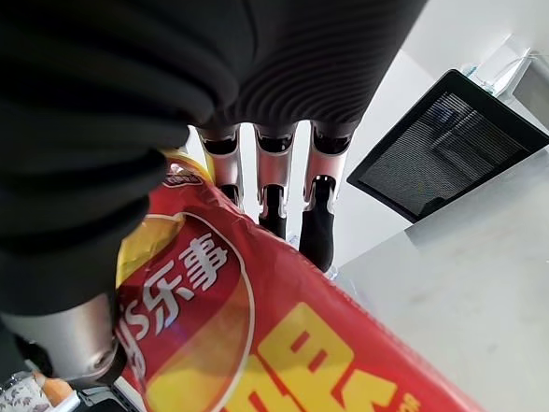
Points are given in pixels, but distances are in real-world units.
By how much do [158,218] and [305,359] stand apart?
0.056 m

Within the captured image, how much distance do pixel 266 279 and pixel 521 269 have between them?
14.46 inches

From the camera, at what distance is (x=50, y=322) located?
6.0 cm

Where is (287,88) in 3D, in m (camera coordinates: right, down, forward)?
(0.003, -0.029, 0.075)

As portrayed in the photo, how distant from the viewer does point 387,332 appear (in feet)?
0.229

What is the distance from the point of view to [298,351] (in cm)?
6.5

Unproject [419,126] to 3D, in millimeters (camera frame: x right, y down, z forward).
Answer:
(369, -200, 785)

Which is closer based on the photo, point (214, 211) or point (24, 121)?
point (24, 121)

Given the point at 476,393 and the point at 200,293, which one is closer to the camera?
the point at 200,293

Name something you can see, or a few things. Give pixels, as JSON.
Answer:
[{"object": "can", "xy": [285, 361]}]

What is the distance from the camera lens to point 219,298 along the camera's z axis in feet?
0.238

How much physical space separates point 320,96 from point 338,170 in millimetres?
60

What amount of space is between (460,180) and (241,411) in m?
0.937

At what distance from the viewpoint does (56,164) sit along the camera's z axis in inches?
1.82

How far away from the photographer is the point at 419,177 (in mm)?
874

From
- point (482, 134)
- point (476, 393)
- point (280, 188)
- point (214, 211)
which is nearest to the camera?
point (214, 211)

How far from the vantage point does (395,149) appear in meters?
0.851

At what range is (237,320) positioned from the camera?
0.069m
